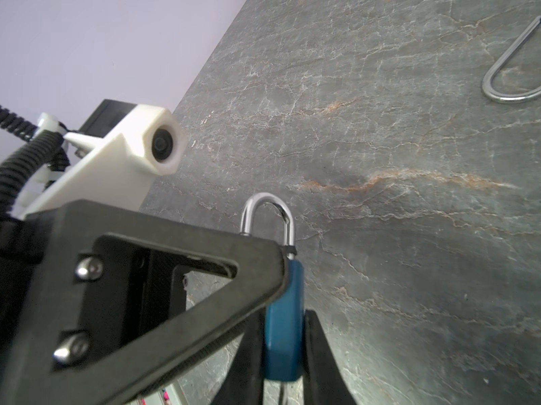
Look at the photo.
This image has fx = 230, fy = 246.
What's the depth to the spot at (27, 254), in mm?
82 millimetres
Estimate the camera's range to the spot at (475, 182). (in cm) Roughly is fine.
17 centimetres
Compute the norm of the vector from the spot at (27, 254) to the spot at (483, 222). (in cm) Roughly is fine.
25 centimetres
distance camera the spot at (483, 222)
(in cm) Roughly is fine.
16 centimetres
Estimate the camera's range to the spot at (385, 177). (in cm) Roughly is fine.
21 centimetres
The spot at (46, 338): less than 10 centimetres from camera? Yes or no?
Yes
